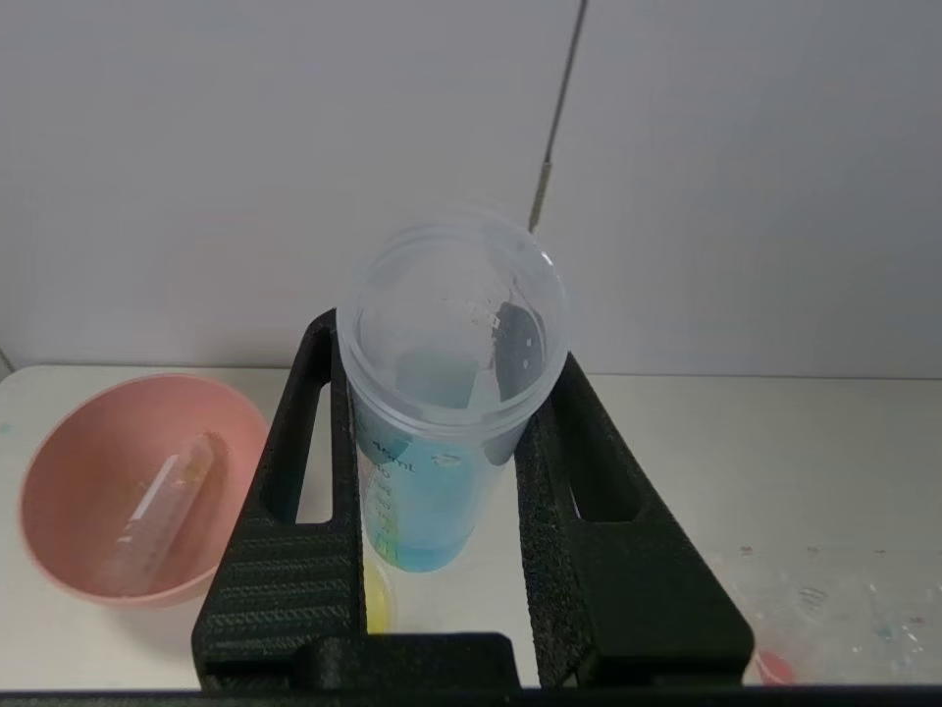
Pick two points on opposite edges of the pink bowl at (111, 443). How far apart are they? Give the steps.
Real span ≈ 14.4 cm
Opposite edges: (91, 599), (178, 375)
Span in the image = √((178 - 91)² + (599 - 375)²) = 240 px
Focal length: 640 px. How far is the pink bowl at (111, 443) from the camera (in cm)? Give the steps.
Depth = focal length × real span / span in the image = 640 × 14.4 / 240 = 38.4 cm
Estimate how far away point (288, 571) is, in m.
0.073
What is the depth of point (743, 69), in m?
0.316
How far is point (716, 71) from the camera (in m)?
0.318
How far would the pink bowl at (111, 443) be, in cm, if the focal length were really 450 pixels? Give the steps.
Depth = focal length × real span / span in the image = 450 × 14.4 / 240 = 27.0 cm
